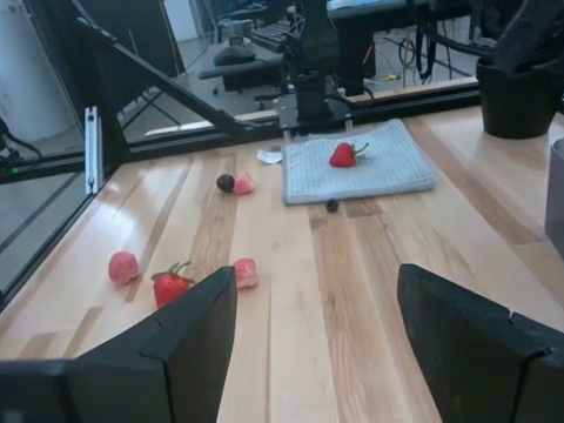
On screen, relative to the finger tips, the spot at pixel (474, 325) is lower.
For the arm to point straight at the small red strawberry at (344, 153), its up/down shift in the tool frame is 5 cm down.
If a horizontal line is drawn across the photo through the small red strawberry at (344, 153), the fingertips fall below it.
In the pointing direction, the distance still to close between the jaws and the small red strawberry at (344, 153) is 41 cm.
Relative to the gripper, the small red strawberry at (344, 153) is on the right.
